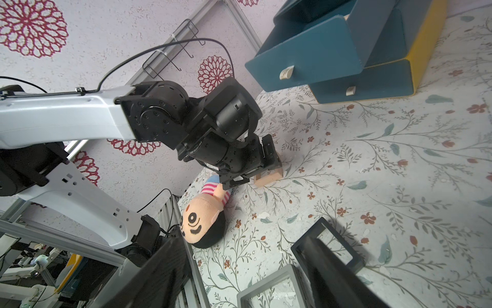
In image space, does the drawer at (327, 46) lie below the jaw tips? No.
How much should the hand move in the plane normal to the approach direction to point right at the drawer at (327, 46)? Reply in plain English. The sideways and vertical offset from the gripper's axis to the drawer at (327, 46) is 9.5 cm to the right and 10.0 cm up.
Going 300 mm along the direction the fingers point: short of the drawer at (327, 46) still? no
